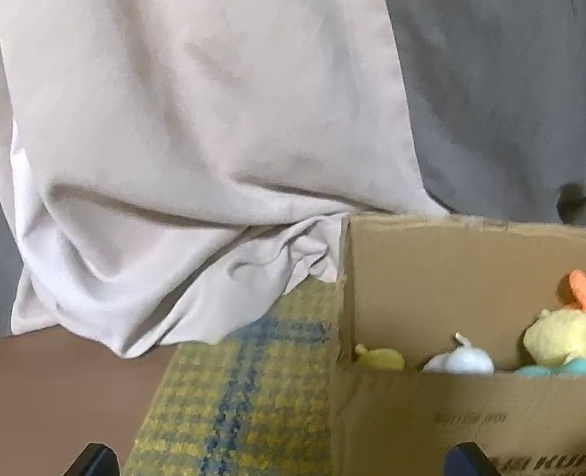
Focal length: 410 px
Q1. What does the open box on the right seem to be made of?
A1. Brown cardboard

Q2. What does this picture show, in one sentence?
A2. It shows an open box of colourful, soft-looking items beside a checked mat, with draped fabric behind.

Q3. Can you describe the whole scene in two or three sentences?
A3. An open box on the right holds several soft-looking items in yellow, white, teal and orange. To its left is a yellow and blue patterned mat on a brown surface. Pale and grey fabric hangs behind them, and dark gripper tips show at the bottom edge.

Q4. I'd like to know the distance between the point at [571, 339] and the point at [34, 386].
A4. ~50.5 centimeters

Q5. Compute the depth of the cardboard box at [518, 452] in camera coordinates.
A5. It's roughly 14.9 centimeters from the lens.

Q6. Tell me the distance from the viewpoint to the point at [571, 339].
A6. Estimated at 22.5 centimeters.

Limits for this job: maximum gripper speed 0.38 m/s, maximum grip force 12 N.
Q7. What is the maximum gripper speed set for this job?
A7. 0.38 m/s

